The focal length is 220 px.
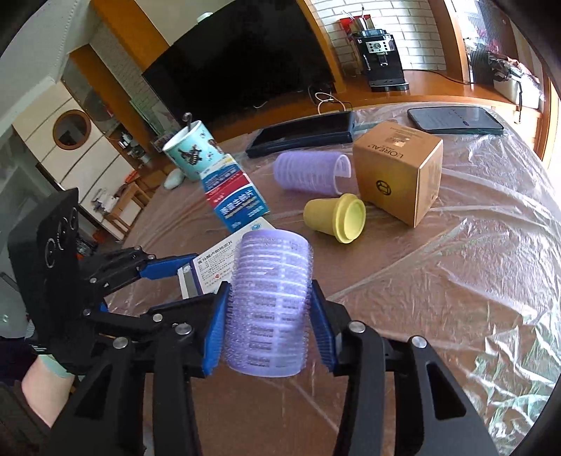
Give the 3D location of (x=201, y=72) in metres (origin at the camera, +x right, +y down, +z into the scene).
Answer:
(-0.460, -1.103, 1.088)

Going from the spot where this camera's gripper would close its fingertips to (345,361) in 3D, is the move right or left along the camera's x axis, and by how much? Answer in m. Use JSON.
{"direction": "right", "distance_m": 0.026}

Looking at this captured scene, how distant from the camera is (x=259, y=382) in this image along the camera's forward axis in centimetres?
12.5

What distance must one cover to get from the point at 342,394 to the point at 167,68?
1786 mm

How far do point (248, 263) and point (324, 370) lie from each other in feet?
0.279

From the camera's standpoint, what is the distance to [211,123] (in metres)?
1.478

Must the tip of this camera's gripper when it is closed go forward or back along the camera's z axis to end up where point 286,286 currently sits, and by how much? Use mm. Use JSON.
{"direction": "back", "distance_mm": 36}

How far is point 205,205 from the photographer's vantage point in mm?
288

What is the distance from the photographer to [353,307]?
0.130 meters

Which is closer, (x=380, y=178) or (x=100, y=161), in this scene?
(x=380, y=178)

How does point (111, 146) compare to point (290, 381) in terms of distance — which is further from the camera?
point (111, 146)

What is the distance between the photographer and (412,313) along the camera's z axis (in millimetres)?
108

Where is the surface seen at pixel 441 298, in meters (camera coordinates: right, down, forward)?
(0.110, 0.040, 0.102)

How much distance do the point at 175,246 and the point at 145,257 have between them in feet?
0.287

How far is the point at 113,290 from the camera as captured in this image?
15.3cm

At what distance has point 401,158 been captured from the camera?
4.30 inches

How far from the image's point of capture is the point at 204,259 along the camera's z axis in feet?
0.584

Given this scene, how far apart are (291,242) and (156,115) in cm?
254.6

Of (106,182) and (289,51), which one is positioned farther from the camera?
(106,182)

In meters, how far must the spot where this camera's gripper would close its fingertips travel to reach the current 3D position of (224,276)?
0.044

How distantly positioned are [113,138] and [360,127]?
119.08 inches

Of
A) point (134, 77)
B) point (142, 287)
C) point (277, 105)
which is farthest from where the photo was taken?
point (134, 77)

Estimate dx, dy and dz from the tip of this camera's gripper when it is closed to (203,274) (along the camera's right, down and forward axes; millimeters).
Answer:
(-54, -6, 37)

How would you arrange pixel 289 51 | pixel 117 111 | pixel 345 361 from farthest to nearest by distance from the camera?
1. pixel 117 111
2. pixel 289 51
3. pixel 345 361

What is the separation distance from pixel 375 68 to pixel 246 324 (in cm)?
126.9

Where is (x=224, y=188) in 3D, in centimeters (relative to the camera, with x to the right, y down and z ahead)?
(-4.4, -4.7, 20.4)

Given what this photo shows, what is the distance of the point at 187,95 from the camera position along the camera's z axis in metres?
1.260
